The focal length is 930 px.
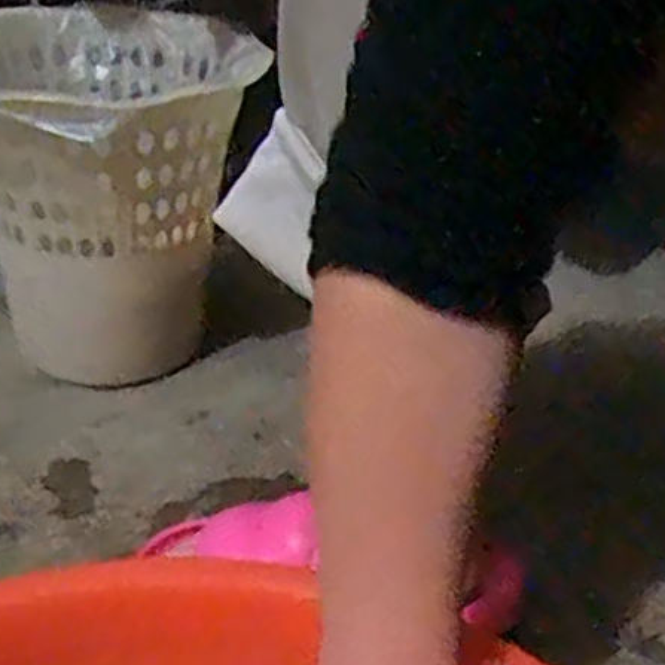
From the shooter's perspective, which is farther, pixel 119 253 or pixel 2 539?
pixel 119 253

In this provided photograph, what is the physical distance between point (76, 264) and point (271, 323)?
0.222 m

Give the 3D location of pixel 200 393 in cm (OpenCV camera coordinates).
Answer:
(-11.7, 5.4, 81.6)

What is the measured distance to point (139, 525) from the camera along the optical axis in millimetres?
682

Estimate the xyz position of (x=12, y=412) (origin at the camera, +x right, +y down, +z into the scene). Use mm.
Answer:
(-262, 66, 746)

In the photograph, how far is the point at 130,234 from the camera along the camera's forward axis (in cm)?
73.0

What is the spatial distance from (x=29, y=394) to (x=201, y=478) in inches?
6.72

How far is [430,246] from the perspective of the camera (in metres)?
0.368

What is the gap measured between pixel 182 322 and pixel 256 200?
0.356m

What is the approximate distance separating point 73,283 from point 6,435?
0.137 m

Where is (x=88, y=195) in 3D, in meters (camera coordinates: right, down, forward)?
(-0.184, -0.103, 0.695)

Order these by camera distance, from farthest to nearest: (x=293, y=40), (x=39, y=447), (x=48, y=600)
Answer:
1. (x=39, y=447)
2. (x=293, y=40)
3. (x=48, y=600)

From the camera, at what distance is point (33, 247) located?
2.450 feet

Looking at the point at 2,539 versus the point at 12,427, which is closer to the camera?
the point at 2,539

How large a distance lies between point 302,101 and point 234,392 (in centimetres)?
37.7

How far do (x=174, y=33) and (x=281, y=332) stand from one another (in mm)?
289

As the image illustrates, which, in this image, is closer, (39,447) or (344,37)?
(344,37)

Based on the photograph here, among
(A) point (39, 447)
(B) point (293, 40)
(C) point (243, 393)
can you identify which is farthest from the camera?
(C) point (243, 393)

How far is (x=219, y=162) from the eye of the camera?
29.95 inches

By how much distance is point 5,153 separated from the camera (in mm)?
685

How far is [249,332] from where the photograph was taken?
2.913ft

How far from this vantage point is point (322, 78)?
0.485 meters

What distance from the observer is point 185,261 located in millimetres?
794
